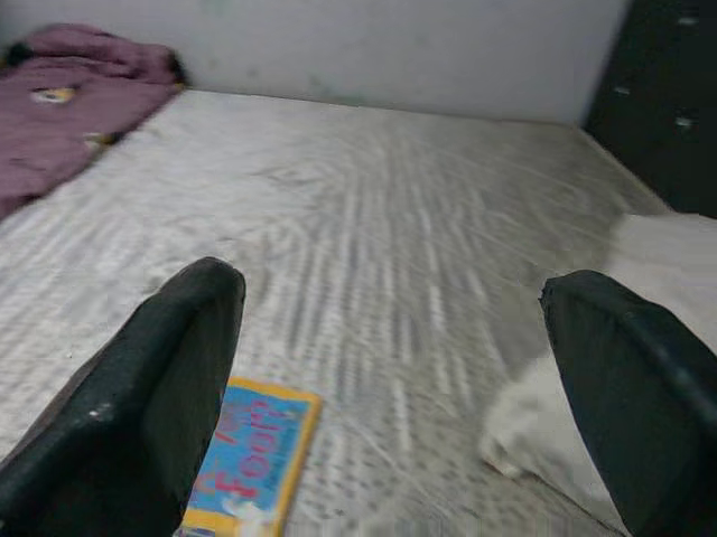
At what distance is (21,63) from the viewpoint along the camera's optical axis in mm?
1249

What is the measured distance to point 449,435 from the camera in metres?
0.481

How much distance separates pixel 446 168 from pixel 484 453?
71.2cm

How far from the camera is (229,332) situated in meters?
0.092

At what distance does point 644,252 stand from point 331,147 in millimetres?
698

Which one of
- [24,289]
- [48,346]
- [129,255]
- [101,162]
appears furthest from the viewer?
[101,162]

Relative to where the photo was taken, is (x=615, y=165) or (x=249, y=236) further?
(x=615, y=165)

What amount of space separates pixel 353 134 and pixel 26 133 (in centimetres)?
70.5

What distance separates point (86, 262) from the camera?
0.667m

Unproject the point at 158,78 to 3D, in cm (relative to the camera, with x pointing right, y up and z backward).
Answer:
(-53.4, 49.9, -123.6)

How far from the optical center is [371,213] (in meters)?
0.845

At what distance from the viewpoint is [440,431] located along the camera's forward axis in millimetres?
484

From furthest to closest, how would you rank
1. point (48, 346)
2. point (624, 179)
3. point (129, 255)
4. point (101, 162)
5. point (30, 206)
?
point (624, 179)
point (101, 162)
point (30, 206)
point (129, 255)
point (48, 346)

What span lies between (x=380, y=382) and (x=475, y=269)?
0.289 metres

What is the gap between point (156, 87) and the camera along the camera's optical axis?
1.229 meters

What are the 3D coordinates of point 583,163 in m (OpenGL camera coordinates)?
(0.559, 0.247, -1.131)

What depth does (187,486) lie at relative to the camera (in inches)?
3.01

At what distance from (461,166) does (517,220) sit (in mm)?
241

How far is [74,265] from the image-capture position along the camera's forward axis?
0.657m

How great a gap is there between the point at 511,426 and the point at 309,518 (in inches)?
8.15

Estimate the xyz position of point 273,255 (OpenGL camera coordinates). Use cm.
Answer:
(-12.9, 1.3, -71.5)

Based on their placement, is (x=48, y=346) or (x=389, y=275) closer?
(x=48, y=346)
